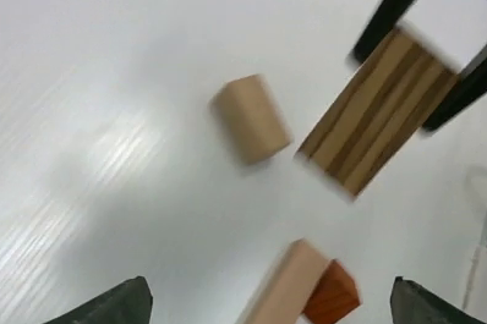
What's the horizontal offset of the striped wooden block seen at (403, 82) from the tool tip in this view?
Right 4.7 cm
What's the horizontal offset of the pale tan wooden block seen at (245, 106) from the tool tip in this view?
Left 2.4 cm
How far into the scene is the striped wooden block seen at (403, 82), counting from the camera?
16.6 cm
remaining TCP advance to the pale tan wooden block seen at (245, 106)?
21.7 cm
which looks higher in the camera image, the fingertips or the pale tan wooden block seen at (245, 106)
The pale tan wooden block seen at (245, 106)
